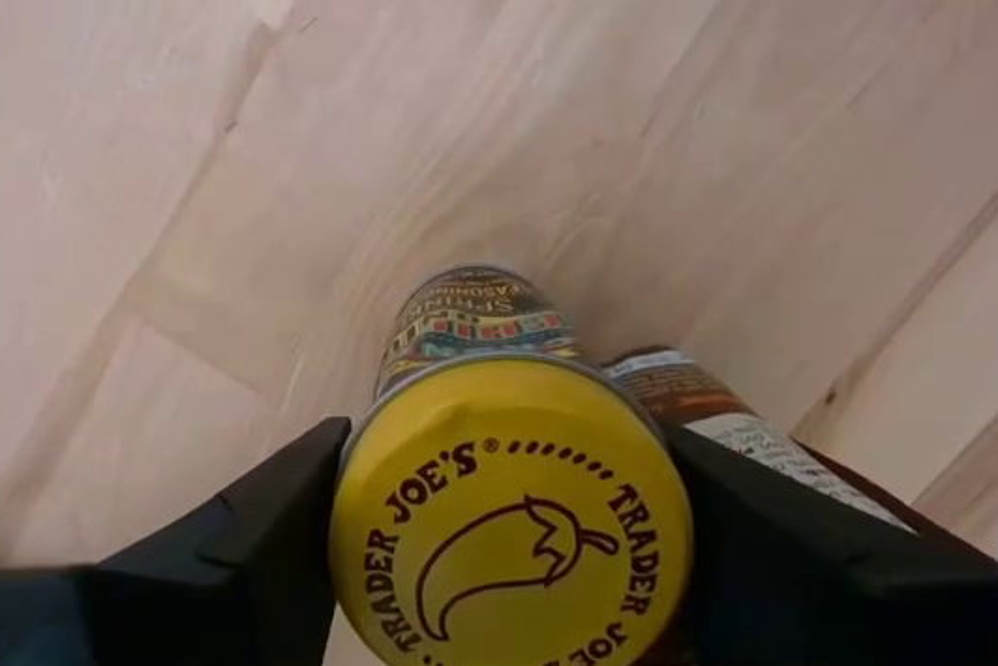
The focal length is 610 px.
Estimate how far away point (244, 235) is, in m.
0.171
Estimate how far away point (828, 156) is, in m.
0.163
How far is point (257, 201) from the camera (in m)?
0.168
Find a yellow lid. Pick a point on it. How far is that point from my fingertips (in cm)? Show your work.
Where the fingertips would meet: pixel (485, 449), depth ≈ 11.0 cm
Yellow lid: pixel (509, 541), depth ≈ 7.6 cm
Forward = object depth − fingertip depth = 7.6 − 11.0 = -3.4 cm
Right of the fingertips ≈ 0.0 cm
Down from the fingertips ≈ 0.6 cm
Distance = √(forward² + right² + down²) = √((-3.4)² + 0.0² + 0.6²) = 3.5 cm
